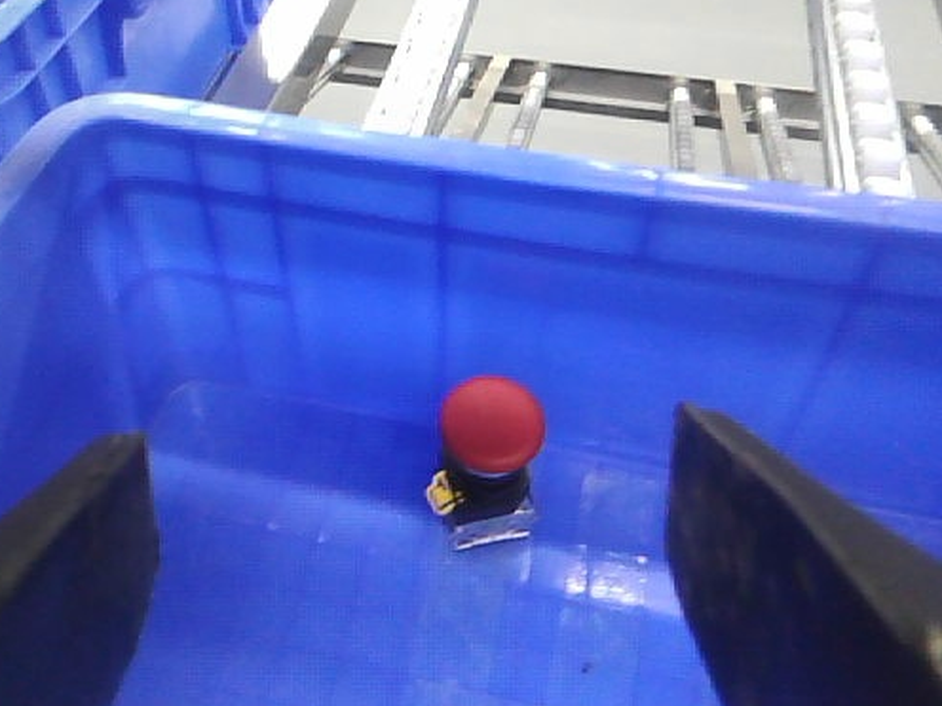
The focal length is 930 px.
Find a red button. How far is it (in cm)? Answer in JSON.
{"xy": [492, 422], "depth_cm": 33.2}
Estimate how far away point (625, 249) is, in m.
0.312
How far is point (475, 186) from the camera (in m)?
0.309
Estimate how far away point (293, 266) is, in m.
0.362
